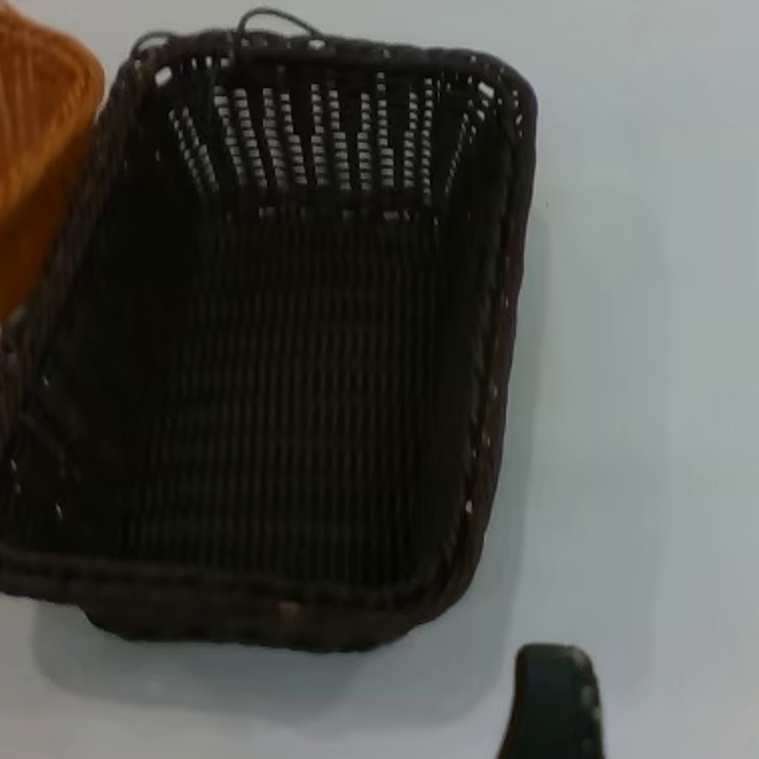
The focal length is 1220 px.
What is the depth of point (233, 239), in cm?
64.8
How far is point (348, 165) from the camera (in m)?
0.643
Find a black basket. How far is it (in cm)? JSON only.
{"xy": [237, 440], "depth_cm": 57.4}
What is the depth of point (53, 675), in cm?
52.0
